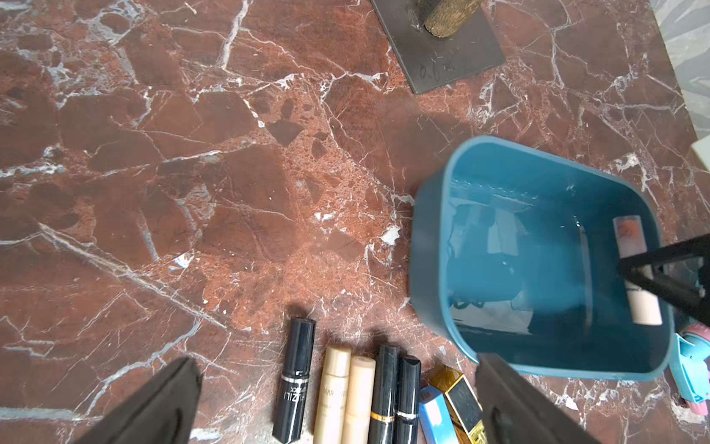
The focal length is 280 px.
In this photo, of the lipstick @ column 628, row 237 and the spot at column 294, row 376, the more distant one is the lipstick @ column 628, row 237.
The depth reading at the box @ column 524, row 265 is 12.4 inches.
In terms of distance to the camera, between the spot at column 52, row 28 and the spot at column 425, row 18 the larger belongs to the spot at column 425, row 18.
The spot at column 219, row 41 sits 9.3 inches from the camera.
